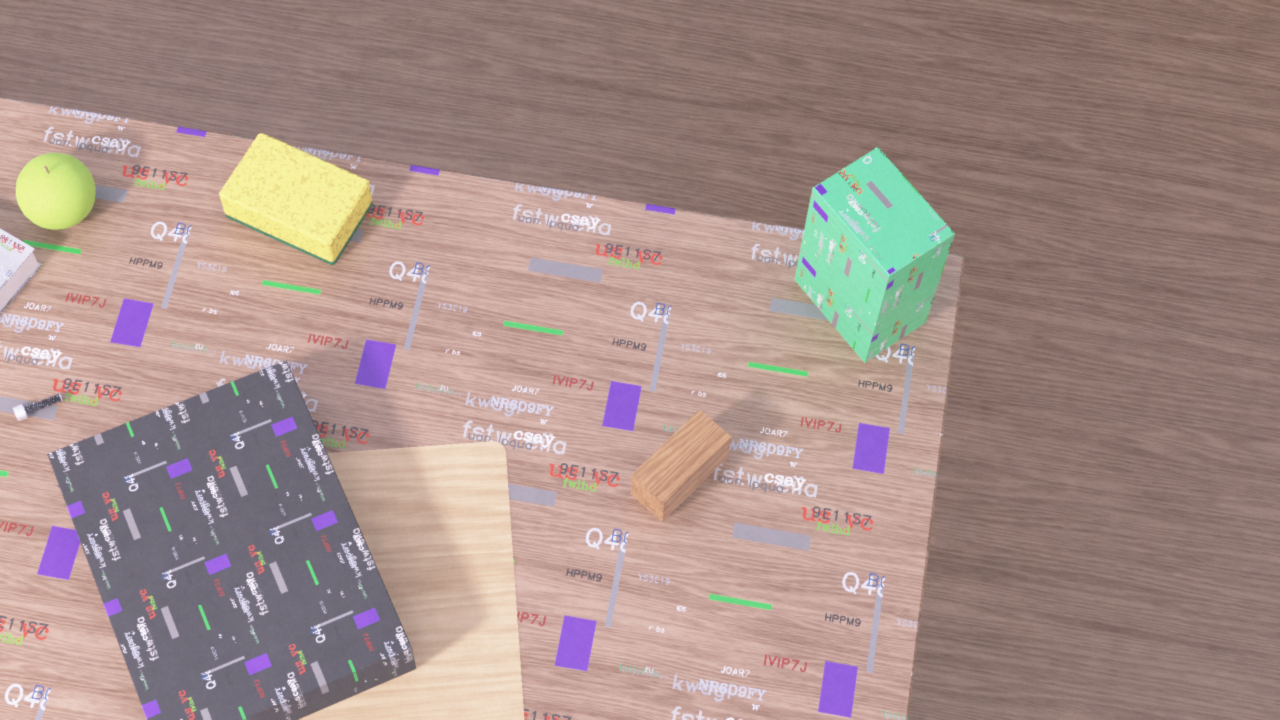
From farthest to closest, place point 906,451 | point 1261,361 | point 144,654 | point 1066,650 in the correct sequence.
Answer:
point 1261,361 > point 1066,650 > point 906,451 > point 144,654

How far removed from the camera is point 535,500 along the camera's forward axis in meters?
1.72

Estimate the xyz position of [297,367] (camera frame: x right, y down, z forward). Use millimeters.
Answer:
(-282, 6, 1767)

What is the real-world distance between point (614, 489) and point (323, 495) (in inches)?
9.22

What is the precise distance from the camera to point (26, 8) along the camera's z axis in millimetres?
2854

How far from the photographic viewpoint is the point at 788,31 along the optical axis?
9.424 feet

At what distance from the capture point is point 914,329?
1.79m

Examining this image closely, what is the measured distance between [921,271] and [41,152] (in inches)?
29.99

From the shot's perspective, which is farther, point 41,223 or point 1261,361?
point 1261,361

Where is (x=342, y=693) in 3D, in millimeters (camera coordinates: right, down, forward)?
(-226, 253, 1629)

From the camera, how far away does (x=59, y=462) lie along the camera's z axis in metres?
1.67

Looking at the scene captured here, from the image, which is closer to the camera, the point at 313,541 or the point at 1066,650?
the point at 313,541

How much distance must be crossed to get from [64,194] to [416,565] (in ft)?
1.41

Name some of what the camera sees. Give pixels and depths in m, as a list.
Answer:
- box [231, 557]: 1.635 m
- block [680, 465]: 1.694 m

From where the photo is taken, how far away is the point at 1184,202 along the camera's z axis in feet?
9.10

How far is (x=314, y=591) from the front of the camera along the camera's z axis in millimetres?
1625

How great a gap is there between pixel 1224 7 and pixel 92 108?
59.65 inches

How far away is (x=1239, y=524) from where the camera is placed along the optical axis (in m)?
2.58
